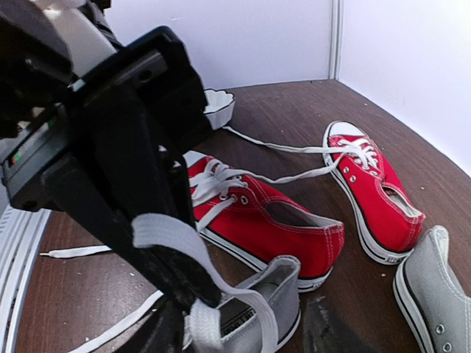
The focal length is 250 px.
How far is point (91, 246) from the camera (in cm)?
26.5
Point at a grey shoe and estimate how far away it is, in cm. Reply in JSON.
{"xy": [434, 303], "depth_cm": 14.1}
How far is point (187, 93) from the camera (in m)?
0.11
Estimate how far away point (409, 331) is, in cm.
16.4
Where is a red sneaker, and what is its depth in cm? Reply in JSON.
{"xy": [246, 217], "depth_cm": 24.7}
